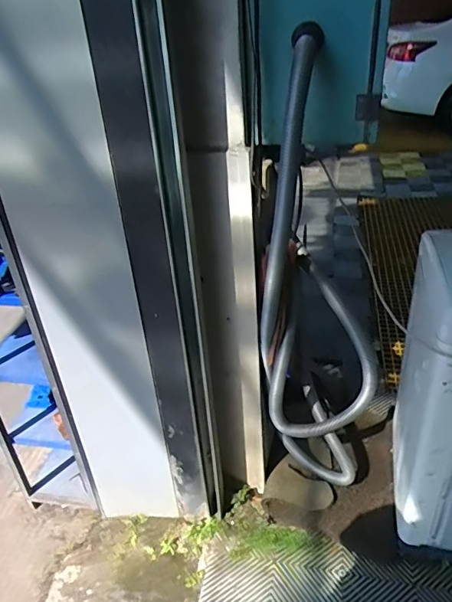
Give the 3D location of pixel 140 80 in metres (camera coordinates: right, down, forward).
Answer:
(-0.164, -0.423, 0.905)

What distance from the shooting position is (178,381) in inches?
51.10

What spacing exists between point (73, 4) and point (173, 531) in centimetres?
141.9

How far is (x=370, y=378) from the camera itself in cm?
133.0

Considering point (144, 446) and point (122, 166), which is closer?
point (122, 166)

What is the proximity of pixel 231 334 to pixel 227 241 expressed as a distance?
0.901 ft

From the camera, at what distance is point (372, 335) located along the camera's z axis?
2.353 m

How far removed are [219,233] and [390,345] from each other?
1.501m

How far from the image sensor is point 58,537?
158.0cm

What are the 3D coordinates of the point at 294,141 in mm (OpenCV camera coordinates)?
(134, -312, 925)

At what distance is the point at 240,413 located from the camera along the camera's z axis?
140.1cm

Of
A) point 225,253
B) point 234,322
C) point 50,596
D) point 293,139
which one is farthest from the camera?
point 50,596

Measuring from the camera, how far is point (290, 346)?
1.268 metres

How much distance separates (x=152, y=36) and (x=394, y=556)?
1.481 m

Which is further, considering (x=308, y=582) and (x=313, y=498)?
(x=313, y=498)

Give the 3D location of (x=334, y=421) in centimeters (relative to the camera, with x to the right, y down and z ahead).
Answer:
(32.7, 36.4, 142.7)

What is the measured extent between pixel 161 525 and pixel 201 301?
787 millimetres

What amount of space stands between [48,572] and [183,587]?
46.0 cm

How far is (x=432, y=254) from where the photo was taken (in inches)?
46.57

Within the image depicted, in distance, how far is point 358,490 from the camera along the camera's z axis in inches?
62.80

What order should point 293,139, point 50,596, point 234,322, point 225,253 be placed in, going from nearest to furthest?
point 293,139
point 225,253
point 234,322
point 50,596

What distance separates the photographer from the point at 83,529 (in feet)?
5.197
